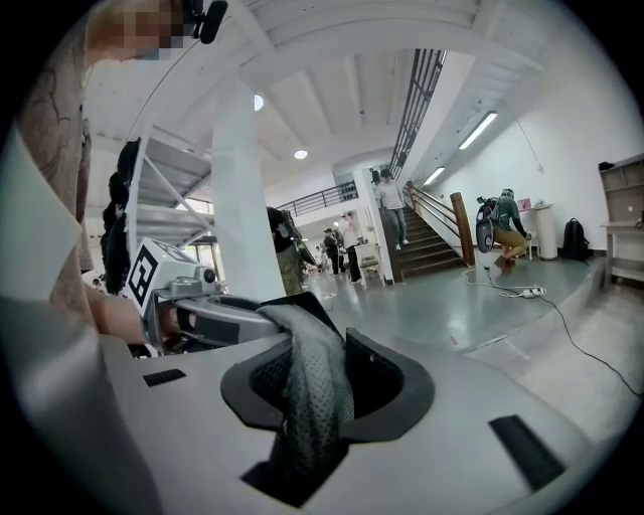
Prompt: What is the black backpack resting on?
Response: The black backpack is resting on the floor.

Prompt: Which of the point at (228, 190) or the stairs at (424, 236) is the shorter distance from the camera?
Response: the point at (228, 190)

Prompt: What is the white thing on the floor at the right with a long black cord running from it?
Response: It looks like a power strip.

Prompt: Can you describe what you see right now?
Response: I see a bright, white-walled indoor space with several people, a staircase, metal shelving and a power strip on the floor, with a grey mesh-like piece and dark curved parts on a pale surface up close.

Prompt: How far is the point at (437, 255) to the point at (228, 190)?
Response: 3.19 m

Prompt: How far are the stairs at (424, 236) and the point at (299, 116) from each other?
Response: 5.98 m

